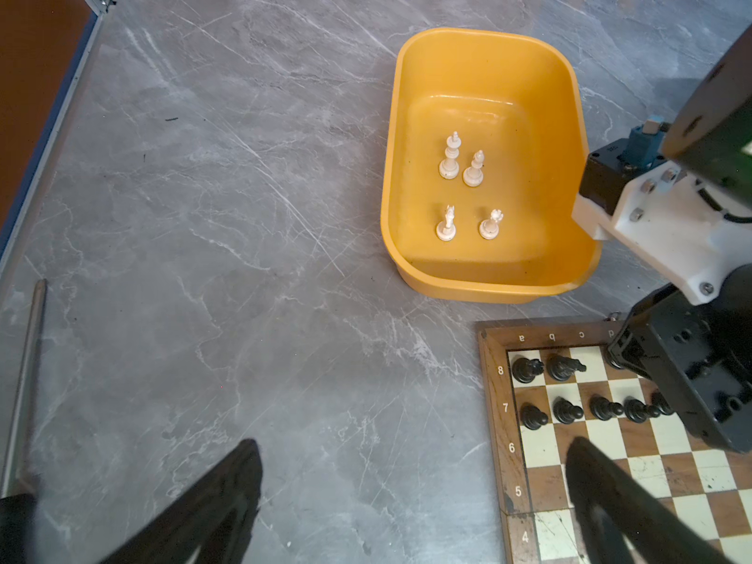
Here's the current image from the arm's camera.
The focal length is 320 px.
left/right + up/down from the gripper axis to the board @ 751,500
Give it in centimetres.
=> right 24.2 centimetres, down 14.9 centimetres
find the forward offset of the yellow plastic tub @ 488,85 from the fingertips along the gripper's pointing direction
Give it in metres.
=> around 0.326 metres
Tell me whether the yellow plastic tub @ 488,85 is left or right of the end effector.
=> right
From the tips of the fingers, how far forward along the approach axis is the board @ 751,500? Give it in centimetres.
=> around 7.2 centimetres
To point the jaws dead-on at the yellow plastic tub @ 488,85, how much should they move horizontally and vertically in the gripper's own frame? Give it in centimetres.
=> right 8.2 centimetres, up 10.6 centimetres
